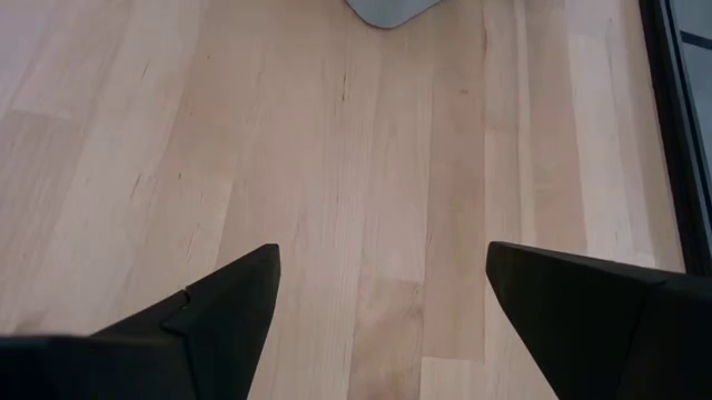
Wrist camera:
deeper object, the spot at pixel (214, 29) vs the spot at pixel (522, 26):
The spot at pixel (522, 26)
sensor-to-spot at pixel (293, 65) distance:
0.279 m
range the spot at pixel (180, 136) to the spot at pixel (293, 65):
0.099 m
